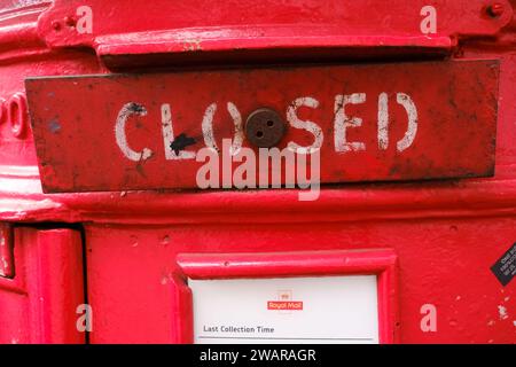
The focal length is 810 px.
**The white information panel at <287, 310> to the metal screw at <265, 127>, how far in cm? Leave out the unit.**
12.2

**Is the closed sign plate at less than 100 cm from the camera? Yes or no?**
yes

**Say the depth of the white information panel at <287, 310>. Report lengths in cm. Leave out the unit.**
51.9

